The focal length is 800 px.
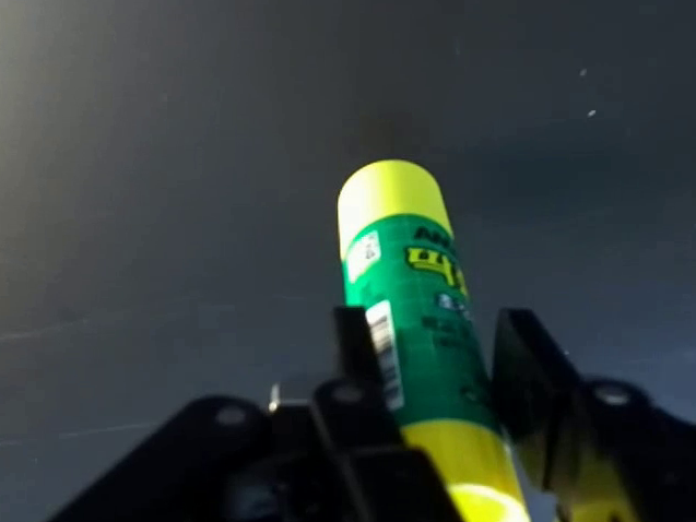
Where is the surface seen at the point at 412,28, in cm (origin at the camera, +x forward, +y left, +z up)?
(22.6, -1.8, 6.5)

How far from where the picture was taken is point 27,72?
0.775 ft

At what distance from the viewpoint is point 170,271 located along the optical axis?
0.922 feet

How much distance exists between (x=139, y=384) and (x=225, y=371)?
0.122 feet

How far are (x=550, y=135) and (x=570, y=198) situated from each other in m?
0.02

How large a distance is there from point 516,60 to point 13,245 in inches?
7.04

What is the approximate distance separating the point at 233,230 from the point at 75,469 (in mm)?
157

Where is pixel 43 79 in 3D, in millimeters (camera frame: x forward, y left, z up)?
(238, 92, 55)

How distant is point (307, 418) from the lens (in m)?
0.13

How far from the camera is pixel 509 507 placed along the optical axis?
0.14 meters

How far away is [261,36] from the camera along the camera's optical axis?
0.23 m

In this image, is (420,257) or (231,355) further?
(231,355)

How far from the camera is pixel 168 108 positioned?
0.24 metres

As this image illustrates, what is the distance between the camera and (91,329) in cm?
30.0

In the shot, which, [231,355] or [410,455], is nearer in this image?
[410,455]

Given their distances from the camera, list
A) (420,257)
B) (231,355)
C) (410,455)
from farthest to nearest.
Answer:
(231,355)
(420,257)
(410,455)

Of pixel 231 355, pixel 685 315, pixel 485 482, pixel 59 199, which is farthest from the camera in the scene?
pixel 231 355

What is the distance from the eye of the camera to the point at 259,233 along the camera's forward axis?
27.0 centimetres

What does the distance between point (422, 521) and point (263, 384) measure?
9.00 inches

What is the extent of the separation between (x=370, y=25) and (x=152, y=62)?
6.5 centimetres

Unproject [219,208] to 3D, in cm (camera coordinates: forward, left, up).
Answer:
(26.4, 4.3, 1.8)

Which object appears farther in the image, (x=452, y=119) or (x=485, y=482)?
(x=452, y=119)

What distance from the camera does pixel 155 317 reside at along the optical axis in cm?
29.5
